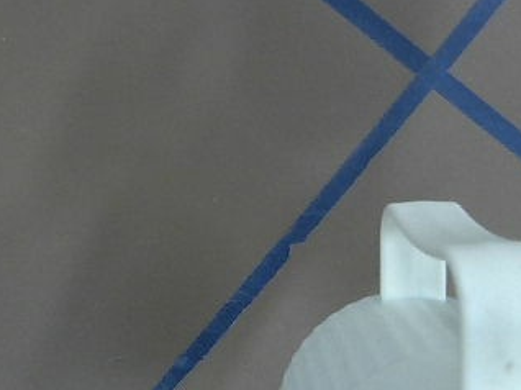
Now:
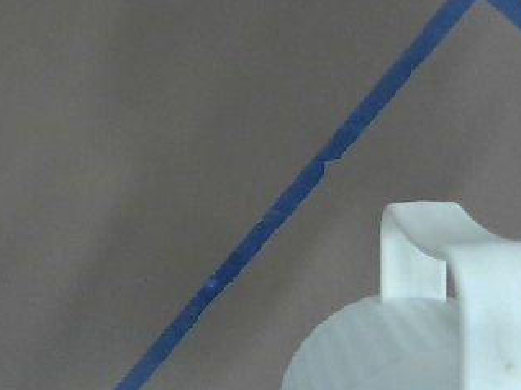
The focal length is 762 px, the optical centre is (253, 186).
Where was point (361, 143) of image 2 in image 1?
[323, 227]
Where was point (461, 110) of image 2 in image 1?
[417, 195]
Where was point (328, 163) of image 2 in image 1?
[293, 245]
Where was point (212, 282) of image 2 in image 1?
[183, 360]
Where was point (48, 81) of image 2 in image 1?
[21, 172]
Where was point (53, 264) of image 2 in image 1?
[27, 346]
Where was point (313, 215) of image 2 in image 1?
[279, 295]
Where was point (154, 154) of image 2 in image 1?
[125, 240]
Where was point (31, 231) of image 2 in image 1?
[6, 315]
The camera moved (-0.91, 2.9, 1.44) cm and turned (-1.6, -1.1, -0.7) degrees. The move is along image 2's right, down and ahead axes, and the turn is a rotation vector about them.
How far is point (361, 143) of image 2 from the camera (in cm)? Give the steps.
Match in image 1: (323, 227)
Lens distortion: small
Without the rotation = (323, 227) rotated by (1.6, 1.1, 0.7) degrees = (337, 207)
Parallax in y = 207 - 143 = 64 px
Pixels from centre = 207 - 186 = 21 px
Depth = (focal length * move down - pixels from centre * move ahead) / parallax = (762 * 2.9 - 21 * 1.44) / 64 = (2209.8 - 30.24) / 64 = 2179.56 / 64 = 34.1 cm
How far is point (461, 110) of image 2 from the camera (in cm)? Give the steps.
Match in image 1: (417, 195)
Lens distortion: small
Without the rotation = (417, 195) rotated by (1.6, 1.1, 0.7) degrees = (432, 176)
Parallax in y = 176 - 110 = 66 px
Pixels from centre = 176 - 186 = -10 px
Depth = (focal length * move down - pixels from centre * move ahead) / parallax = (762 * 2.9 - (-10) * 1.44) / 66 = (2209.8 - (-14.4)) / 66 = 2224.2 / 66 = 33.7 cm
